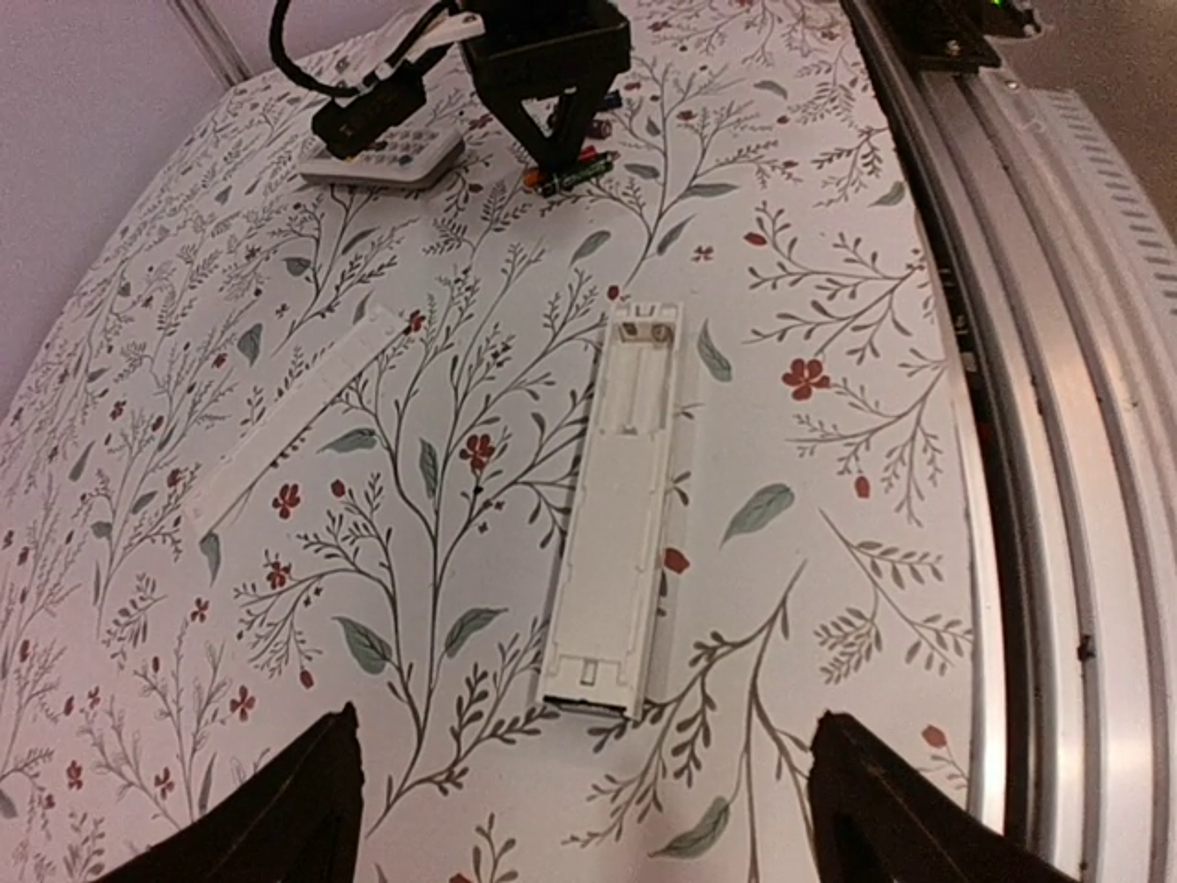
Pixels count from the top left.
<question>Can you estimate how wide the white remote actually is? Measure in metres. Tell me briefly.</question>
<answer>Probably around 0.029 m.</answer>
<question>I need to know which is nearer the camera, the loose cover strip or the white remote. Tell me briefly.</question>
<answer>Going with the white remote.</answer>
